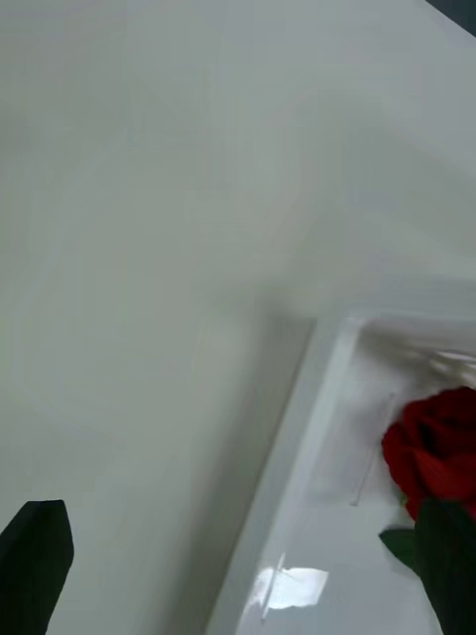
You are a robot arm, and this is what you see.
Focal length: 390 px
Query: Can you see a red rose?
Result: Yep.
